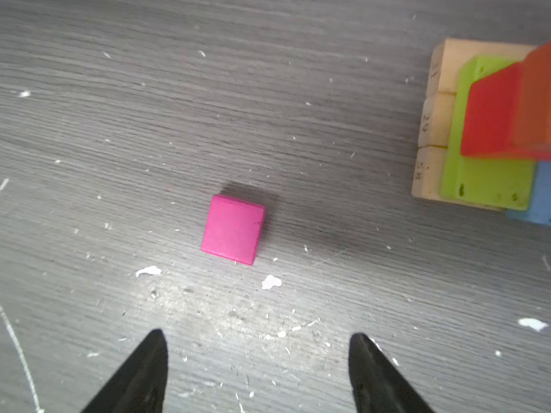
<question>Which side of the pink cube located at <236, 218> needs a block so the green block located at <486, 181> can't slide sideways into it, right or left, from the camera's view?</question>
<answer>Right.</answer>
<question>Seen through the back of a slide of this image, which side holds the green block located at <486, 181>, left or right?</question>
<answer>Left.</answer>
